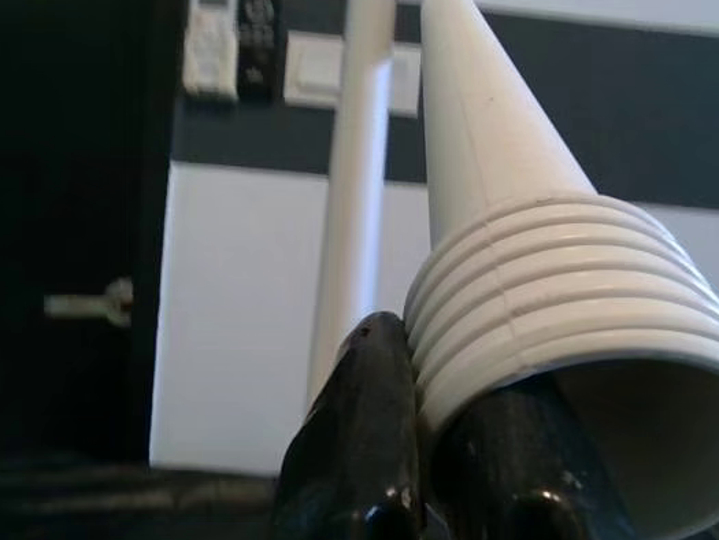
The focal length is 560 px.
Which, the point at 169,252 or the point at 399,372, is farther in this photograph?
the point at 169,252

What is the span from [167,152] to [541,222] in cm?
69.7

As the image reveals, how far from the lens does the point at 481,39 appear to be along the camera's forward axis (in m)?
0.16

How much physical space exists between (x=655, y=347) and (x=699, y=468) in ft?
0.09

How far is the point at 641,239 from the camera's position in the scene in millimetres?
72

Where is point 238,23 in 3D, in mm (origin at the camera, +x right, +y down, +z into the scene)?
(-150, -306, 695)

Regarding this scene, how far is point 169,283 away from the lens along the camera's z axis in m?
0.69

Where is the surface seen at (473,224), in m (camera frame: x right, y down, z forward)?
(0.016, -0.006, 0.077)

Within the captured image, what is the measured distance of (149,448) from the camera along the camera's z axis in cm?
67.1

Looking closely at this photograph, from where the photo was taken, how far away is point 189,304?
26.79 inches

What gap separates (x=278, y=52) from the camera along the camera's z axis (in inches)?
27.02

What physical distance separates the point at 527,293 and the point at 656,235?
0.02 metres

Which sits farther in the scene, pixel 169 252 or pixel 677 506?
pixel 169 252

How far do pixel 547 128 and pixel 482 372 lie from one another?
3.10 inches

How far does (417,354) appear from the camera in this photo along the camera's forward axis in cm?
7.3

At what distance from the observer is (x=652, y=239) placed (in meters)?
0.07

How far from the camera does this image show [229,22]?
2.287ft

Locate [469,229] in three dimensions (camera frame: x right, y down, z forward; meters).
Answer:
(0.015, -0.006, 0.077)

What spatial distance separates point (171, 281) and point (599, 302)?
677 mm

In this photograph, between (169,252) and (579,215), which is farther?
(169,252)

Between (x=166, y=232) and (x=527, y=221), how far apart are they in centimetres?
67.4
